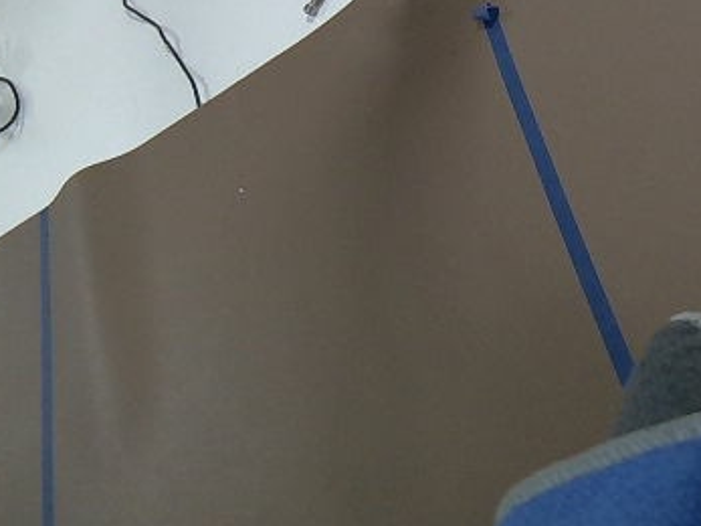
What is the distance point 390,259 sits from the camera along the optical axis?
1.824 feet

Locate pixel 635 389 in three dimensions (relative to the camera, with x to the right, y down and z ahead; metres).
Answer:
(0.072, 0.032, 0.232)

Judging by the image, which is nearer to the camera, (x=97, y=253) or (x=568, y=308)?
(x=568, y=308)

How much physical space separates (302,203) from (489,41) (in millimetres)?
160

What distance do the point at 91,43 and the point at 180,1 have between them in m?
0.13

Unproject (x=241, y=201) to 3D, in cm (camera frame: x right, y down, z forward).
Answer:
(-7.4, -4.2, 65.0)

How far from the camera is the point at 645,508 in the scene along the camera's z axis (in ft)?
0.52

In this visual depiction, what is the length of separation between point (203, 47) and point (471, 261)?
49.1 centimetres

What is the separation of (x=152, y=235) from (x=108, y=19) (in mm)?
432

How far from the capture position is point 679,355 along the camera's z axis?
0.22 m

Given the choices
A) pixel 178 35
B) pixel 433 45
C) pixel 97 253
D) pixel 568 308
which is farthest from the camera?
pixel 178 35

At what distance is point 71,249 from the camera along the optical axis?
0.74 meters

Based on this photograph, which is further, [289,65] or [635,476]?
[289,65]

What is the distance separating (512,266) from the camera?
1.655 ft

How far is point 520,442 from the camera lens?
467 mm

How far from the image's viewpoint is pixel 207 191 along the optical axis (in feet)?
2.21

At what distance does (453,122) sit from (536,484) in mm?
407

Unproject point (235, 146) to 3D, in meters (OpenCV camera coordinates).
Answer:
(-0.081, -0.083, 0.674)

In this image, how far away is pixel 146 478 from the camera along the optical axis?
61.1cm

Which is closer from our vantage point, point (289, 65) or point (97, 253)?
point (289, 65)

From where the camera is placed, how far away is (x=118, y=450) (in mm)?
635

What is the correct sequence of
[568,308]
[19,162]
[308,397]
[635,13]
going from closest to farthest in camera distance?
1. [568,308]
2. [635,13]
3. [308,397]
4. [19,162]

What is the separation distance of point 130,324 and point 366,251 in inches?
7.73
